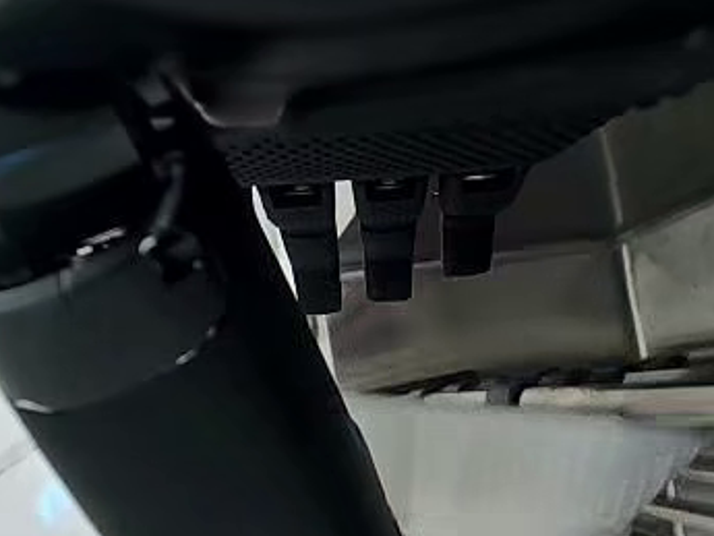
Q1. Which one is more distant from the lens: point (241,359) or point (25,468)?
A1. point (25,468)

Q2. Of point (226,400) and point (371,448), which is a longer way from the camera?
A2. point (371,448)

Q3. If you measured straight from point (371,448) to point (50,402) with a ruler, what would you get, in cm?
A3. approx. 11 centimetres

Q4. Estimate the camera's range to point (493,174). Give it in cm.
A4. approx. 12 centimetres

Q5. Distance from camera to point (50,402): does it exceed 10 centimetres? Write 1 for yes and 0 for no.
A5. 0

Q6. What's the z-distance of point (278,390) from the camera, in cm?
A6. approx. 6 centimetres

